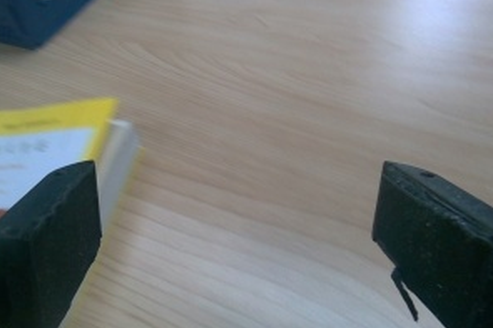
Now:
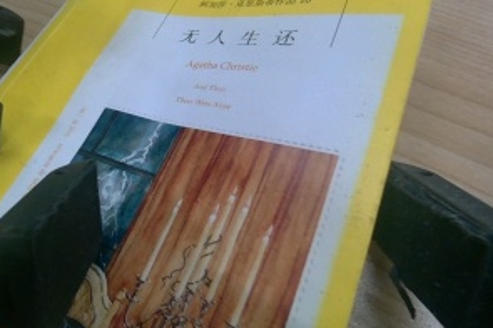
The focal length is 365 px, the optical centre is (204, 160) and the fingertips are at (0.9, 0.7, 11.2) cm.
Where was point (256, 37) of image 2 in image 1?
[28, 146]
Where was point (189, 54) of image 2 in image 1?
out of view
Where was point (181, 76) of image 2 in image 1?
out of view
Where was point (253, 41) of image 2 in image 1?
[26, 149]
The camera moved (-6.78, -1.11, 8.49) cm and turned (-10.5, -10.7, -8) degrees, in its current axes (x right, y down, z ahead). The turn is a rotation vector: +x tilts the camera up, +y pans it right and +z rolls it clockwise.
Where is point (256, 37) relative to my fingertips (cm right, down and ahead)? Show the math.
Match in image 1: (28, 146)
Lens distortion: small
Corrected for the turn = (28, 146) rotated by (10.5, 10.7, 8) degrees = (110, 62)
Disparity in x = 110 - 256 = -146 px
Pixels from centre = 110 - 204 = -94 px
Depth = (focal length × move right - pixels from centre × move ahead) / disparity = (365 × (-6.78) - (-94) × 8.49) / (-146) = (-2474.7 - (-798.06)) / (-146) = -1676.64 / (-146) = 11.5 cm
Right of the camera = (x - centre x) × depth / focal length = (256 - 204) × 11.5 / 365 = 1.6 cm
Down from the camera = (y - centre y) × depth / focal length = (37 - 160) × 11.5 / 365 = -3.9 cm
Offset = (right, down, depth) - fingertips = (1.6, -3.9, 11.5) - (0.9, 0.7, 11.2) = (0.7, -4.6, 0.3) cm
Between the fingers? no
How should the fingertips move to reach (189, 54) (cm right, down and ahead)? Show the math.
Match in image 1: out of view, so can't triangulate
Depth by eye ≈ 12.7 cm
Right of the camera = (x - centre x) × depth / focal length = (189 - 204) × 12.7 / 365 = -0.5 cm
Down from the camera = (y - centre y) × depth / focal length = (54 - 160) × 12.7 / 365 = -3.7 cm
Offset = (right, down, depth) - fingertips = (-0.5, -3.7, 12.7) - (0.9, 0.7, 11.2) = (-1.4, -4.4, 1.5) cm
Between the fingers? no
